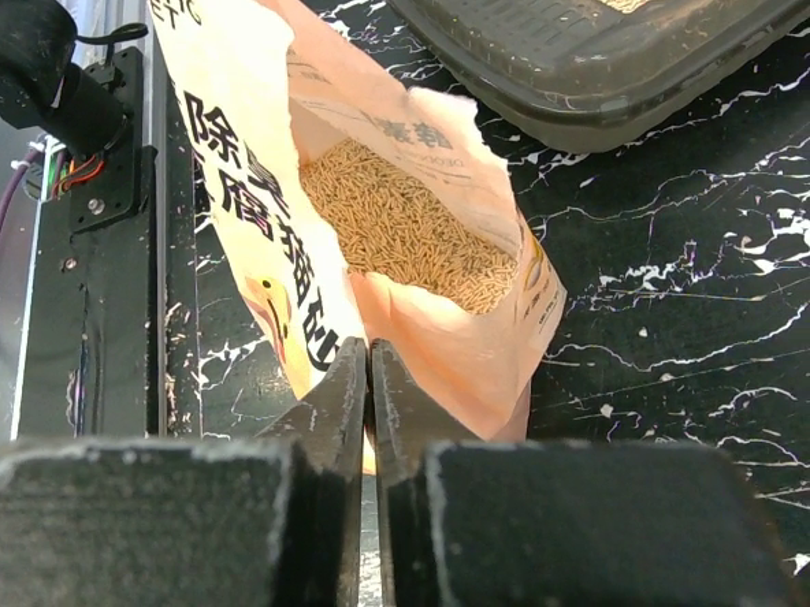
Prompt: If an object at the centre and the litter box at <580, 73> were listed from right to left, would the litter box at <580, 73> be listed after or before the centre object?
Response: Before.

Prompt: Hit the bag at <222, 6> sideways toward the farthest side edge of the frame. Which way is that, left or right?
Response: Right.

